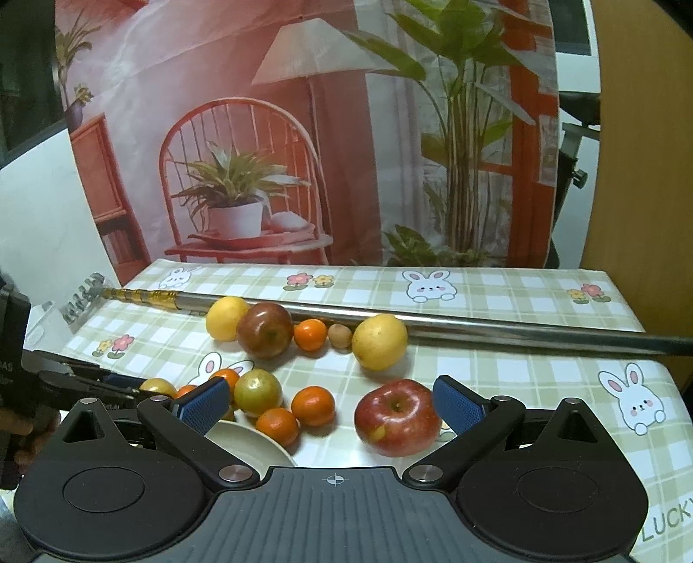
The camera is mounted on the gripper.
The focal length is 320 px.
Depth comparison of the surface at <133, 109> and the surface at <347, 380>: the farther is the surface at <133, 109>.
From the lens, the surface at <73, 387> is about 0.188 m away.
The distance between the camera and the surface at <599, 235> comes out to 0.406 m.
Seen from the camera, the surface at <311, 318> lies at a depth of 0.392 m.
Between the surface at <441, 35> and the surface at <590, 394>, the one that lies farther from the camera is the surface at <441, 35>.
The surface at <590, 394> lies at a distance from the surface at <347, 380> of about 0.263 m.
